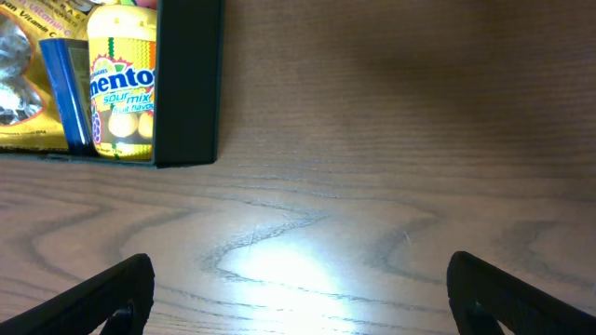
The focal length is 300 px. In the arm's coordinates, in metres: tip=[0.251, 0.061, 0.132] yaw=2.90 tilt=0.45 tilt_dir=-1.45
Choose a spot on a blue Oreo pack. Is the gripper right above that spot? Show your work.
Blue Oreo pack: at (65, 51)
Spot straight below the gripper: (327, 209)
Error right in the picture ≈ -0.160 m
Error up in the picture ≈ 0.107 m
Picture right, in the arm's axes = (cos(yaw), sin(yaw)) = (cos(2.90), sin(2.90)) = (-0.971, 0.239)
Picture up, in the arm's axes = (-sin(yaw), cos(yaw)) = (-0.239, -0.971)
Move = error right · picture right + error up · picture up = -0.160 · (-0.971, 0.239) + 0.107 · (-0.239, -0.971) = (0.130, -0.142) m
Goal = tip + move = (0.251, 0.061) + (0.130, -0.142) = (0.381, -0.081) m
Length of the move = √(0.130² + (-0.142)²) = 0.193 m
Lined up (within 0.02 m)? 0.193 ≥ 0.02, so no
